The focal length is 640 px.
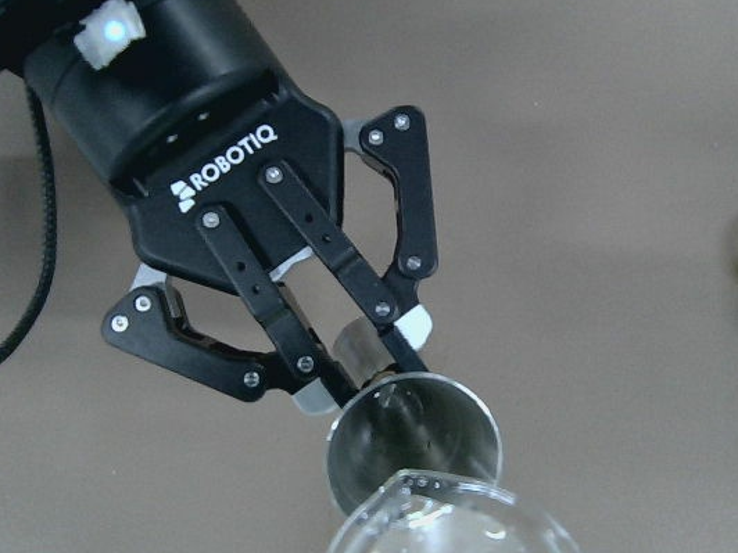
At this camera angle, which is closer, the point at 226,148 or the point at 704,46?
the point at 226,148

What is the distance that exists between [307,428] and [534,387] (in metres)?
0.143

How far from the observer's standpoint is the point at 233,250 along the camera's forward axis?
0.192 meters

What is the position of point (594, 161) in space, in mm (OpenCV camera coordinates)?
(150, -77, 426)

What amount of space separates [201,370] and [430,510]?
96mm

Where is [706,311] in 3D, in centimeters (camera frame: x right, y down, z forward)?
(21.3, 2.2, 39.8)

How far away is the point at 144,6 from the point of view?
176mm

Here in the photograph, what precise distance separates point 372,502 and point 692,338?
1.088 feet

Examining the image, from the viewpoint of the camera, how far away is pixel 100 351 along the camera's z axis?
0.409 meters

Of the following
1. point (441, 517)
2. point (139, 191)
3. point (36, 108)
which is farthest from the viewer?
point (36, 108)

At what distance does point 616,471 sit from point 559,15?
12.22 inches

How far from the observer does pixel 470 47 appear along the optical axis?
449mm

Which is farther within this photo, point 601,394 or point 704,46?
point 704,46

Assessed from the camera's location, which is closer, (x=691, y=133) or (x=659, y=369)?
(x=659, y=369)

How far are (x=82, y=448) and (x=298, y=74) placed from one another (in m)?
0.282

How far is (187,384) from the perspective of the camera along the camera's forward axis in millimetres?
402

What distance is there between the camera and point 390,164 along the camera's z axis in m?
0.197

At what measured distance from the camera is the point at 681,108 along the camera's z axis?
0.432 m

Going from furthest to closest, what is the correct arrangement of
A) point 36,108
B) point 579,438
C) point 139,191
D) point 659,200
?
point 659,200
point 579,438
point 36,108
point 139,191

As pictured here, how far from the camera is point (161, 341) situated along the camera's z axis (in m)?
0.196

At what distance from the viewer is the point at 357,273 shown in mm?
194

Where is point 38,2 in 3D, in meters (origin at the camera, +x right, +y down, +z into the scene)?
(-0.073, -0.061, 0.145)

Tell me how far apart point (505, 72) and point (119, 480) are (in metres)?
0.364
